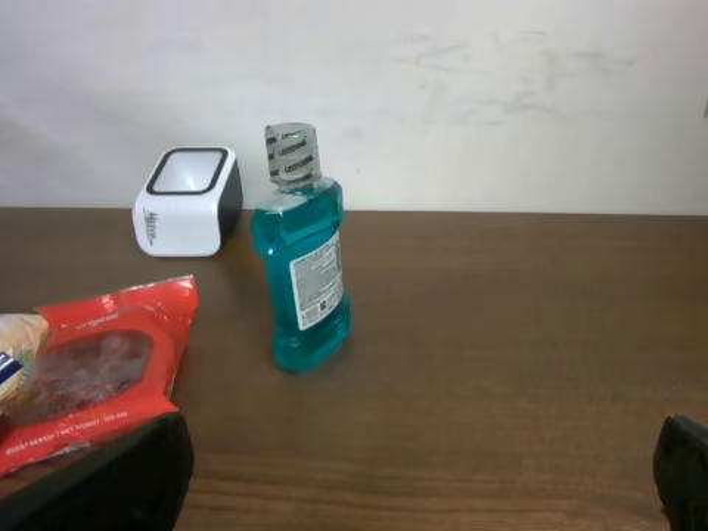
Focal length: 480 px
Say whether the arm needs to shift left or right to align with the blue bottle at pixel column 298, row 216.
For the blue bottle at pixel column 298, row 216, it's left.
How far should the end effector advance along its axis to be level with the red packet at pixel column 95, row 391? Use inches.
6.5 in in the pointing direction.
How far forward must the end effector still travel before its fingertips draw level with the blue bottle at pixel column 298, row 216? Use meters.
Roughly 0.214 m ahead of the tips.
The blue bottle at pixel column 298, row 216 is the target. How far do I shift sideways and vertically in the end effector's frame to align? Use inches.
Go 3.1 in left and 1.0 in down.
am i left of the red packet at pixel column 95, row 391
Nope.
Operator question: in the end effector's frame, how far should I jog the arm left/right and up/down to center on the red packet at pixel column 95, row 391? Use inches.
Move the gripper 8.1 in left and 5.0 in down.
